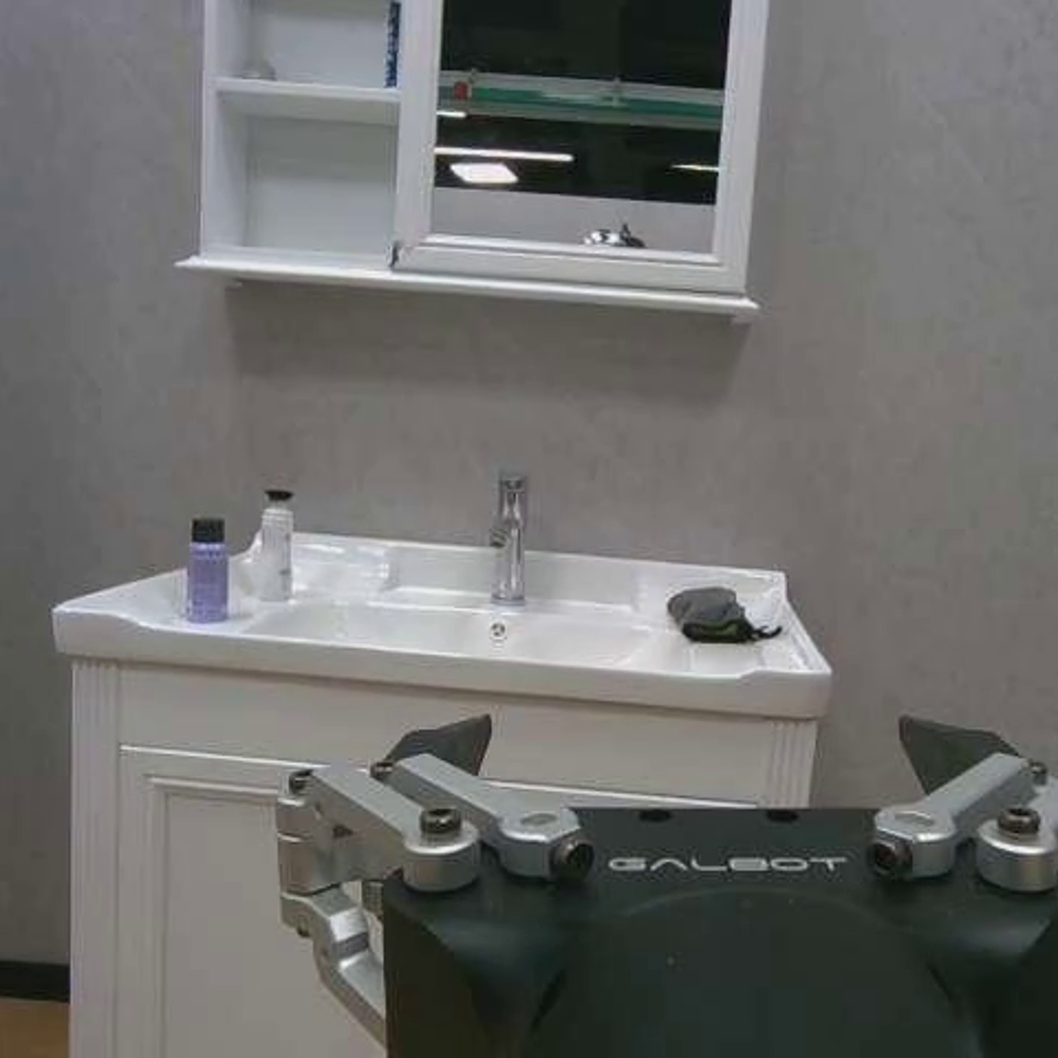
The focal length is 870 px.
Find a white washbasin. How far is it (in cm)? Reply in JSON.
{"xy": [384, 611], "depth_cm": 116.6}
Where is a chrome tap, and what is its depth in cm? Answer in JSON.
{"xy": [505, 538], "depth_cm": 120.8}
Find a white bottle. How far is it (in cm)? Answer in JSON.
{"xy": [276, 527], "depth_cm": 112.0}
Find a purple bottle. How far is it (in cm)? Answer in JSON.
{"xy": [208, 571], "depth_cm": 98.6}
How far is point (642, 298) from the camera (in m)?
1.126
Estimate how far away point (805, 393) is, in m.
1.227
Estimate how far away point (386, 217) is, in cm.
122.9
